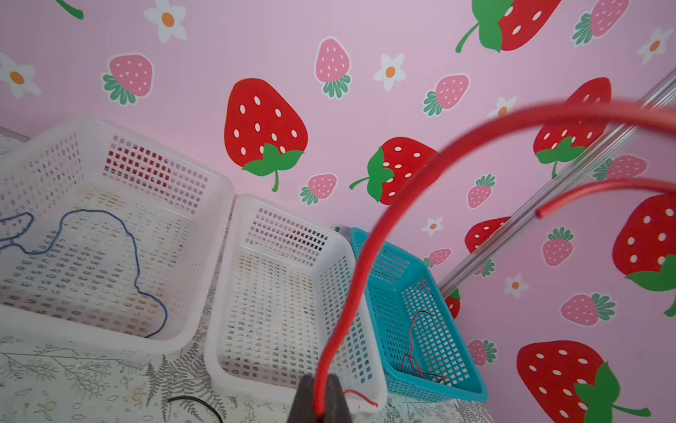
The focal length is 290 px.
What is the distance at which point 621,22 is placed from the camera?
607 mm

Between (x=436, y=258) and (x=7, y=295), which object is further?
(x=436, y=258)

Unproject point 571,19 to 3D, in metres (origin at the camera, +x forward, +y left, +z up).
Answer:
(0.588, -0.432, 0.333)

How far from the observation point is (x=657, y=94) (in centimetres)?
69.1

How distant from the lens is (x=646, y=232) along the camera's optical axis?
63.3cm

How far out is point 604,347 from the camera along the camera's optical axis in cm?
61.9

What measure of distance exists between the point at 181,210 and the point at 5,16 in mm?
357

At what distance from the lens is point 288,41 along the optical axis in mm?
515

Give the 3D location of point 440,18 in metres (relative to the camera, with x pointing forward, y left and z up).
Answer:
(0.542, -0.178, 0.319)

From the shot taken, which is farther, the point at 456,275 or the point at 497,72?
the point at 456,275

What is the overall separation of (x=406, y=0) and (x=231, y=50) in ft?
1.013

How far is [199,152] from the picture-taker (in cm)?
58.6

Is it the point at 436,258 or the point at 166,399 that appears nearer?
the point at 166,399

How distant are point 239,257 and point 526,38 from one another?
67.9 centimetres

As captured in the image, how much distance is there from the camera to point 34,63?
45.0 cm

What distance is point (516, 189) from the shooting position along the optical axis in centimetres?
80.4

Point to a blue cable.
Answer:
(136, 261)

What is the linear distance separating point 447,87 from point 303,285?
486 millimetres
